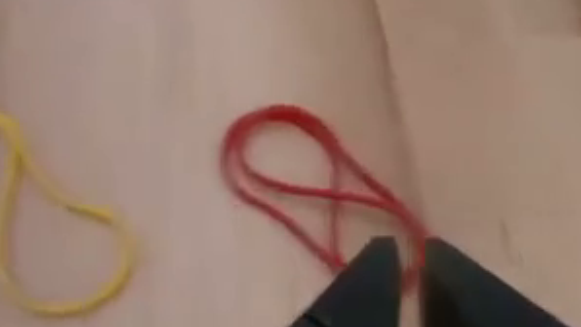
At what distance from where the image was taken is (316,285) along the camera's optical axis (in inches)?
6.79

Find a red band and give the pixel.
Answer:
(309,195)

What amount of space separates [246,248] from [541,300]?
0.270 feet

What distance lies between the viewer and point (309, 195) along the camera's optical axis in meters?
0.19

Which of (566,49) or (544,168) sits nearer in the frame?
(544,168)

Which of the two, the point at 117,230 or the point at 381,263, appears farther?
the point at 117,230

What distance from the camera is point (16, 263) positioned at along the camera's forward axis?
0.18 m

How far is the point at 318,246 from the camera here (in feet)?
0.58

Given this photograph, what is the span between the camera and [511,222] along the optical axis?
17.8 cm

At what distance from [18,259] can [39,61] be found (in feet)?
0.23

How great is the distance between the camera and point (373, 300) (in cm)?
7.8

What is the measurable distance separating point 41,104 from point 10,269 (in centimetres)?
5.5

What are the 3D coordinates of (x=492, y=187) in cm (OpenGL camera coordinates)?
(6.1, -0.7, -18.5)

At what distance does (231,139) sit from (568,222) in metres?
0.10

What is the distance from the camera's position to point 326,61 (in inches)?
8.31

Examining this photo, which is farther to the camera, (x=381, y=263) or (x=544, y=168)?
(x=544, y=168)

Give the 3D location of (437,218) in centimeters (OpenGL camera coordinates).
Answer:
(4.3, -1.6, -18.0)

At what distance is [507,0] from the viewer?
0.22 metres
